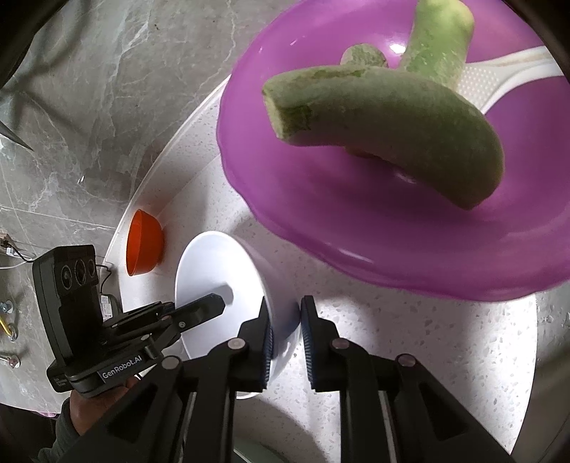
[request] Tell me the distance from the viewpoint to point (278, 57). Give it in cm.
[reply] 11.0 centimetres
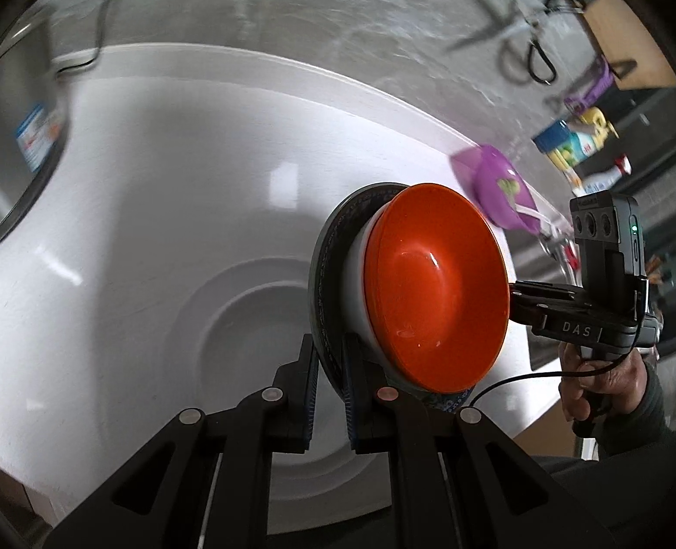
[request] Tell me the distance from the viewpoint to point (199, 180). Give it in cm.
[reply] 22.8 centimetres
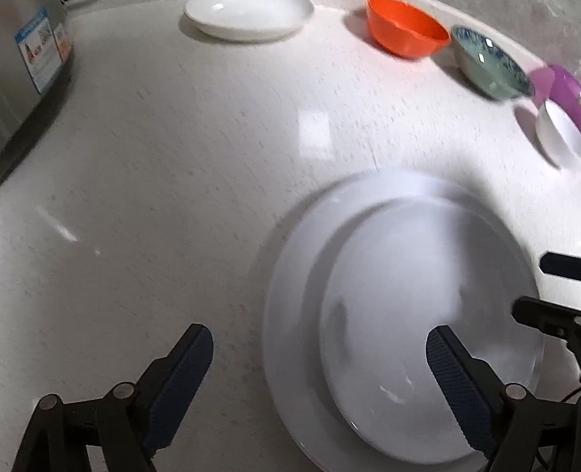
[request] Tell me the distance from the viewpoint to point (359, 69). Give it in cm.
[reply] 27.5 centimetres
